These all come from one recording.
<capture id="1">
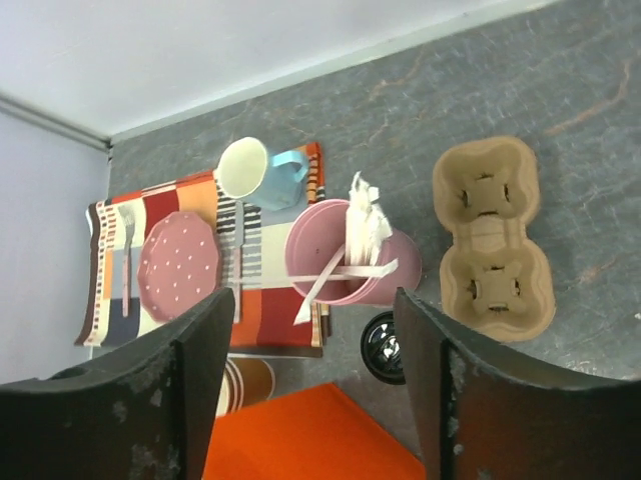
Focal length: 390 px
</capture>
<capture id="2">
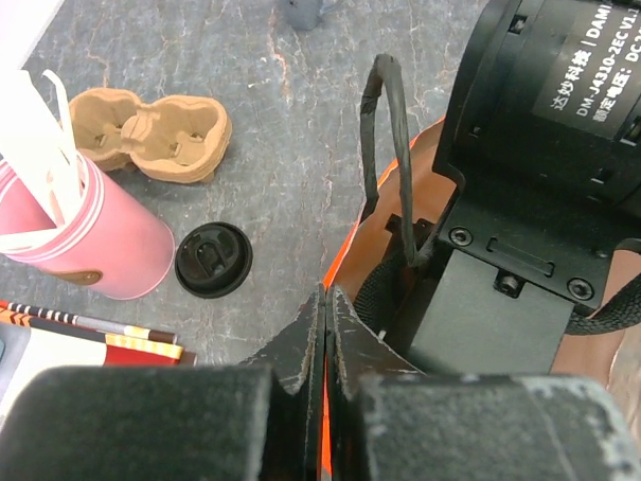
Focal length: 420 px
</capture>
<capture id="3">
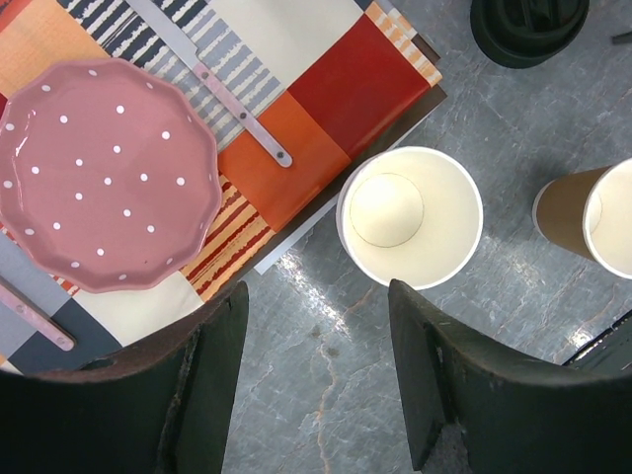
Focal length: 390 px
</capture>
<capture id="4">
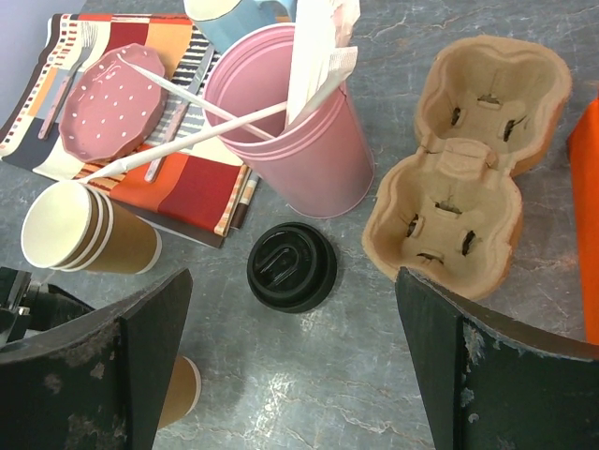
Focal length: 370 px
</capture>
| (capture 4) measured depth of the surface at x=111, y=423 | 3.4 inches |
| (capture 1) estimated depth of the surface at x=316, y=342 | 20.9 inches |
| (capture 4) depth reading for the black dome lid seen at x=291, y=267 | 13.5 inches |
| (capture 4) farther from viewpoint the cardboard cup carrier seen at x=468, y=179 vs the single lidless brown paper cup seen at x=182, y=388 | the single lidless brown paper cup |
